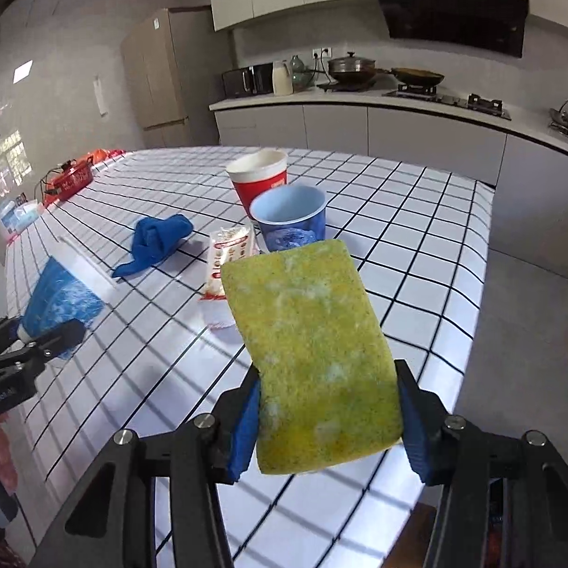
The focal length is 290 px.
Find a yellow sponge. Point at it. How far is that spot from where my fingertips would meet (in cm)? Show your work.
Where the fingertips would meet: pixel (329, 371), depth ≈ 12.9 cm
Yellow sponge: pixel (318, 348), depth ≈ 11.3 cm
Forward = object depth − fingertip depth = 11.3 − 12.9 = -1.6 cm
Right of the fingertips ≈ -0.5 cm
Down from the fingertips ≈ -1.4 cm
Total distance = √(forward² + right² + down²) = √((-1.6)² + (-0.5)² + (-1.4)²) = 2.2 cm
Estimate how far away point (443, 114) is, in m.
1.194
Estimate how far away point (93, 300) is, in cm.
15.2
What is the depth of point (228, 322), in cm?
24.2
